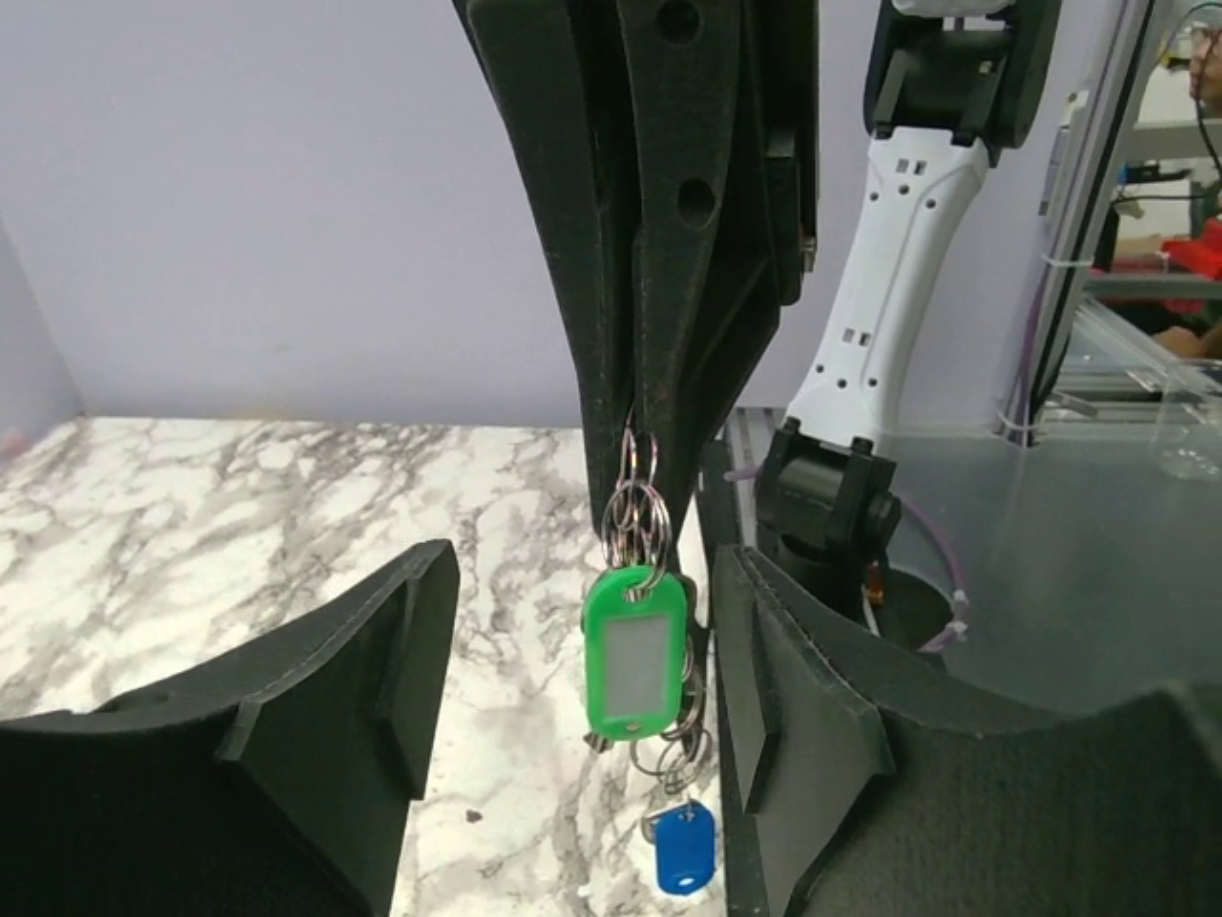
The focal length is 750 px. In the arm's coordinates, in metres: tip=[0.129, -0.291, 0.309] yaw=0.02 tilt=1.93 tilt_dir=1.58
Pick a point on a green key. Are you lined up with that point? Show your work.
Green key: at (634, 639)
Where the gripper would land, going straight down: (587, 621)
Error right in the picture ≈ 0.009 m
Error up in the picture ≈ 0.000 m
Picture right, in the arm's axes = (cos(yaw), sin(yaw)) = (cos(0.02), sin(0.02)) = (1.000, 0.020)
Picture up, in the arm's axes = (-sin(yaw), cos(yaw)) = (-0.020, 1.000)
Move = error right × picture right + error up × picture up = 0.009 × (1.000, 0.020) + 0.000 × (-0.020, 1.000) = (0.009, 0.000) m
Goal = tip + move = (0.129, -0.291) + (0.009, 0.000) = (0.138, -0.291) m
Distance to move = √(0.009² + 0.000²) = 0.009 m
Lined up (within 0.02 m)? 0.009 < 0.02, so yes
